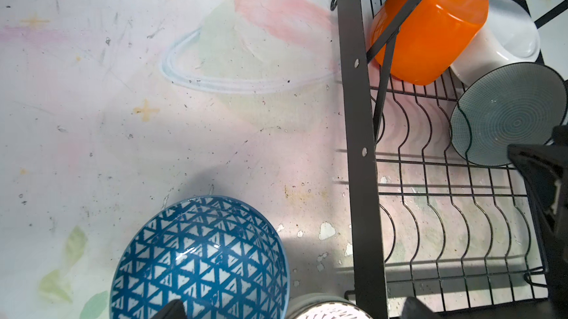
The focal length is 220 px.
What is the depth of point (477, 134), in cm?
28.2
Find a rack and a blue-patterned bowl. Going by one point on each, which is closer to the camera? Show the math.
Rack: at (443, 212), depth: about 28.9 cm
Blue-patterned bowl: at (206, 256), depth: about 19.9 cm
Comparison: 19.9 < 28.9
Answer: blue-patterned bowl
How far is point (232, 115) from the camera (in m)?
0.26
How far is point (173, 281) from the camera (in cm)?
18.5
